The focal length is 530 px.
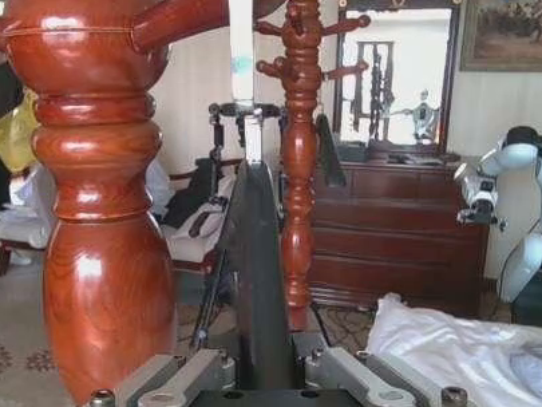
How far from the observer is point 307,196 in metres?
1.225

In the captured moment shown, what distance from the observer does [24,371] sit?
2.369 metres

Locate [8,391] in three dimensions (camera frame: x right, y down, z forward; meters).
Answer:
(-1.157, 0.831, 2.208)

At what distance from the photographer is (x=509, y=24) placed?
3.196m

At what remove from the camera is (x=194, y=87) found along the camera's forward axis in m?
3.695

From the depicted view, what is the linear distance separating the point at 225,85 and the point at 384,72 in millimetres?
1066

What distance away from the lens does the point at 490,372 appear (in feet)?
4.508

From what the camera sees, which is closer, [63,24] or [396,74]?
[63,24]

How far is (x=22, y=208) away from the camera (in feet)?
11.200

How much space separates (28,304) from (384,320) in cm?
233.0

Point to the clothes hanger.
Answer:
(252, 209)

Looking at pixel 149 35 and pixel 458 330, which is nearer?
pixel 149 35

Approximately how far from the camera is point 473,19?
3224mm

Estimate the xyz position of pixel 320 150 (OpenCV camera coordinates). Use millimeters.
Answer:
(108, -116, 1186)

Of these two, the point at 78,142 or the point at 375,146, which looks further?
the point at 375,146

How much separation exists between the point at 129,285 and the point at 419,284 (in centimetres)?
307.4

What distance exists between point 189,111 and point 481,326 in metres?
2.642

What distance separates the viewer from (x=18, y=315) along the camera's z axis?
2922mm
